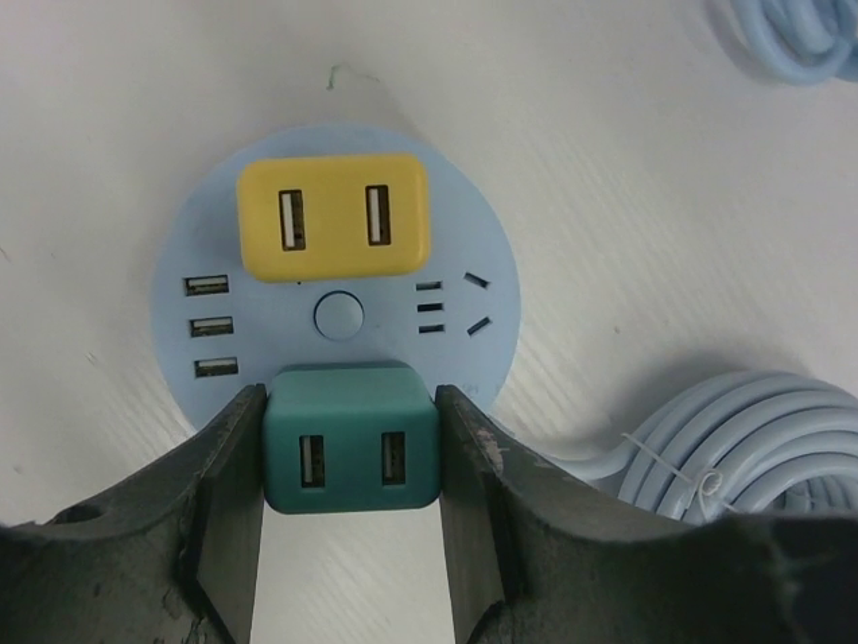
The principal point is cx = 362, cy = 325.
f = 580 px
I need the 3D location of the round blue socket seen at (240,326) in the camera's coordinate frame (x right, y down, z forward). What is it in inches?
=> (-1.3, 0.0, 6.4)
